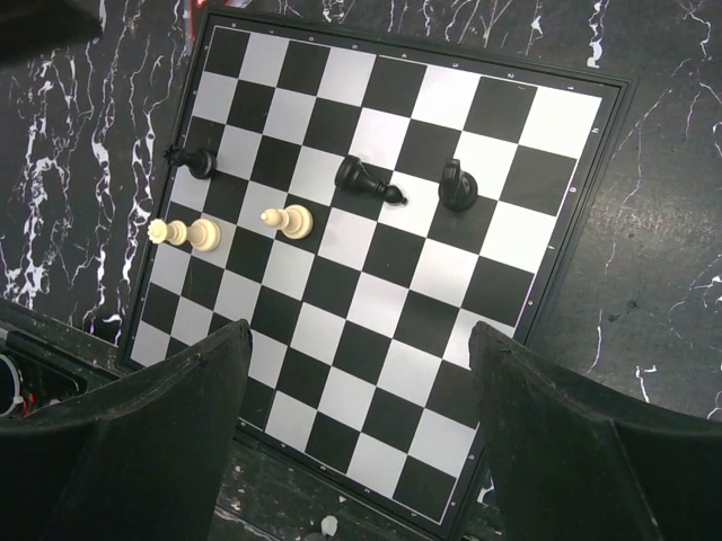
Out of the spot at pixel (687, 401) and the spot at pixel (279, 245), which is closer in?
The spot at pixel (687, 401)
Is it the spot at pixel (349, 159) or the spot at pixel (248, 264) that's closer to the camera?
The spot at pixel (349, 159)
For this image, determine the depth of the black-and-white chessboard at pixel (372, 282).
11.9 inches
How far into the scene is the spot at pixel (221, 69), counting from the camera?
13.5 inches
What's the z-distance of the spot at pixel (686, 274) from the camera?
10.1 inches
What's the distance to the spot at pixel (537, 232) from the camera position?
10.4 inches
